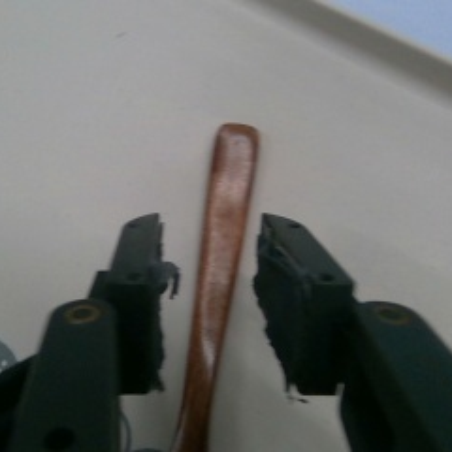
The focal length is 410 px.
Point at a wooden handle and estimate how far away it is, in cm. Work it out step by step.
Location: (225, 204)
Edges: (197, 286), (232, 292)
Size in the image = √((232 - 197)² + (292 - 286)²) = 36 px
Actual size ≈ 1.2 cm
Distance = focal length × actual size / size in the image = 410 × 1.2 / 36 = 13.7 cm
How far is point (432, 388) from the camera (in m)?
0.053
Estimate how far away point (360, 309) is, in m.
0.071
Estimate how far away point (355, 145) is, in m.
0.147
